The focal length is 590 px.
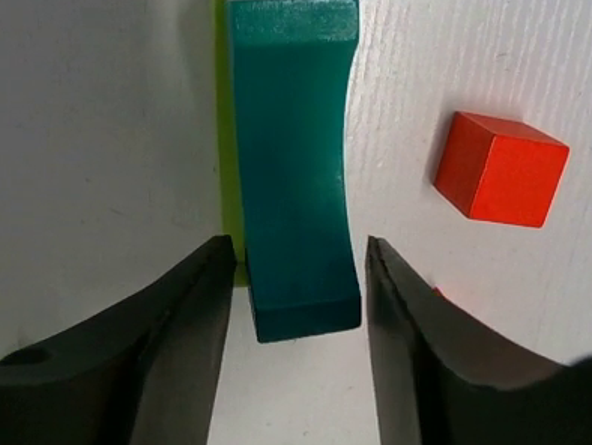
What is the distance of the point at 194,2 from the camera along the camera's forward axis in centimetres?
14.8

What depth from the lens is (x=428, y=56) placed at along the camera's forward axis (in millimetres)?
164

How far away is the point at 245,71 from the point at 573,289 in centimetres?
15.5

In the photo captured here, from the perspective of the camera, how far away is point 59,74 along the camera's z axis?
151mm

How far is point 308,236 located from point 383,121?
54 mm

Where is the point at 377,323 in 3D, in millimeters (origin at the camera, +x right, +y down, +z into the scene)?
(17, 21, 123)

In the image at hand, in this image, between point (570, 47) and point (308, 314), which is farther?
point (570, 47)

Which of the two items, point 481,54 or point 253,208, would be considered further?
point 481,54

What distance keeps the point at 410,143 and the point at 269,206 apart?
0.063 meters

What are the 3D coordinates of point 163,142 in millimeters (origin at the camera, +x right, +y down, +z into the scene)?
(-36, -22, 163)

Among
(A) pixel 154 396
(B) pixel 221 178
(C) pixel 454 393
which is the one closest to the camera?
(C) pixel 454 393

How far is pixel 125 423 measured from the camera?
0.076 m

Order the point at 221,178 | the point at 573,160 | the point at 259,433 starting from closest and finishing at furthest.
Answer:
1. the point at 221,178
2. the point at 573,160
3. the point at 259,433

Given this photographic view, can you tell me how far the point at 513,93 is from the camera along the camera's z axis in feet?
0.568

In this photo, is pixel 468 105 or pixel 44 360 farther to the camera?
pixel 468 105

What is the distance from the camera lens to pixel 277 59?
0.372 ft

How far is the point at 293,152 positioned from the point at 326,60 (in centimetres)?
2.1

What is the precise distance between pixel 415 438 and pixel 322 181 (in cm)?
6.6

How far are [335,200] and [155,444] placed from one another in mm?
66

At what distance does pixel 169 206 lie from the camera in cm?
17.1

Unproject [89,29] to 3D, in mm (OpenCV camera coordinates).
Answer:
(-52, -49, 148)

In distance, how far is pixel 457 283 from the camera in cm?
19.9

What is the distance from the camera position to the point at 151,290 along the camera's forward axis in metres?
0.107
